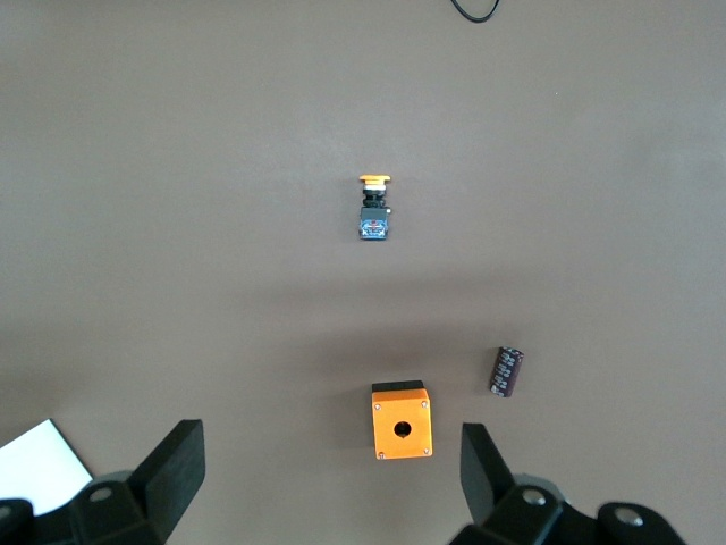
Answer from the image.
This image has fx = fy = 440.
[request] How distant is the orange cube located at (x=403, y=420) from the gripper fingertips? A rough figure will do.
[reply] Around 16 inches.
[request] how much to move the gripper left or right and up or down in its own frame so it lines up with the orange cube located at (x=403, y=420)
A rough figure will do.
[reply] Right 2 inches, down 7 inches.
